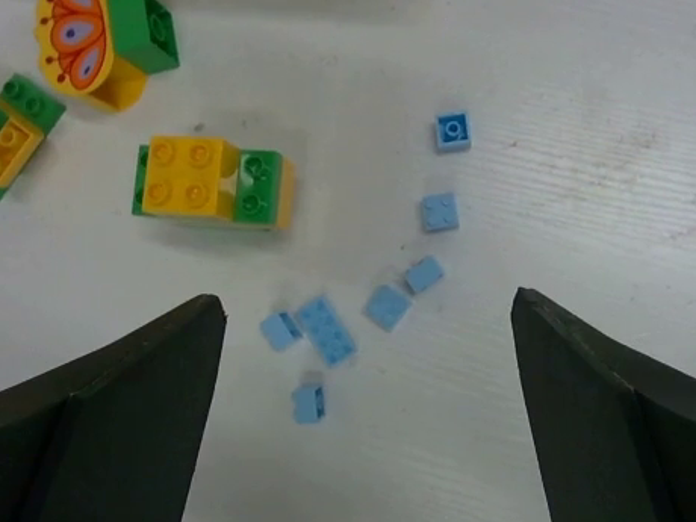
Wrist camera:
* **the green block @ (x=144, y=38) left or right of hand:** left
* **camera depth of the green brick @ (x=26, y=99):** 30.9 cm
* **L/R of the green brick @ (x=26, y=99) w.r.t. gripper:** left
